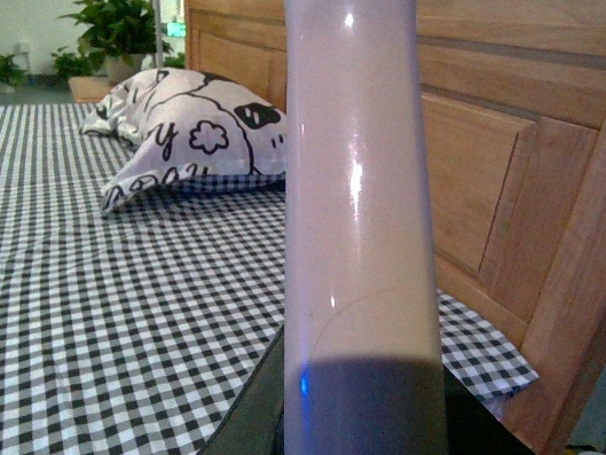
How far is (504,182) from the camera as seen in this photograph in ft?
1.789

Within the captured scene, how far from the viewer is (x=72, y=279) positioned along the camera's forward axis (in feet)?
1.934

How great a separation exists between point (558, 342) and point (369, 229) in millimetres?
519

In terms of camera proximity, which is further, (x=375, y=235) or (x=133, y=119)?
(x=133, y=119)

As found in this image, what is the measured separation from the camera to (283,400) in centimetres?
7.3

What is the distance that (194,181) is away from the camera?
0.844 metres

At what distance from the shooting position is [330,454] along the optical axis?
6.3 centimetres

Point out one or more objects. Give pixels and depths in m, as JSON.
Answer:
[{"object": "pale brush handle", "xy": [357, 175], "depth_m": 0.075}, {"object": "wooden headboard", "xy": [509, 141], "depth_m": 0.536}]

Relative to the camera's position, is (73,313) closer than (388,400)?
No

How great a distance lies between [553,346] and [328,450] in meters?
0.528

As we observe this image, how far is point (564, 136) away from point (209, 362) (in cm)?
44.0

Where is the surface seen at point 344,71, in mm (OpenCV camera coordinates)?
(7, -28, 81)

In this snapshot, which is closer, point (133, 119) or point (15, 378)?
point (15, 378)

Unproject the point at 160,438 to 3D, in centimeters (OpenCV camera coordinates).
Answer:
(-12.0, 17.8, 38.3)

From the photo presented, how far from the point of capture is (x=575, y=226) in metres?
0.472

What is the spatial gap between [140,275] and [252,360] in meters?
0.224

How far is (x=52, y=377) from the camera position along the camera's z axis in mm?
434

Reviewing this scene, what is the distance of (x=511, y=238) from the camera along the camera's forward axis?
54.1cm
